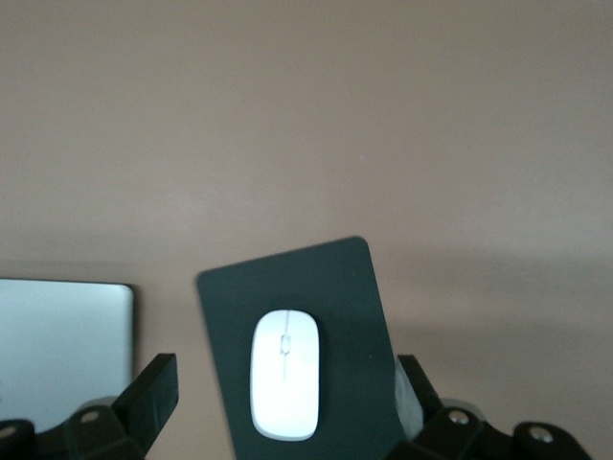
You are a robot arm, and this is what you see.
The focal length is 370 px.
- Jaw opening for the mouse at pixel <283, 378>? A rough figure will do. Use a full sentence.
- Measured across, the mouse at pixel <283, 378> comes to 6 centimeters.
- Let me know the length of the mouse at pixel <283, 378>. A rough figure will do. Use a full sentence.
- In real life, the mouse at pixel <283, 378> is about 11 centimeters long.
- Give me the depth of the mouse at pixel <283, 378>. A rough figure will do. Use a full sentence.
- The range from the camera to the mouse at pixel <283, 378> is 31 centimeters.
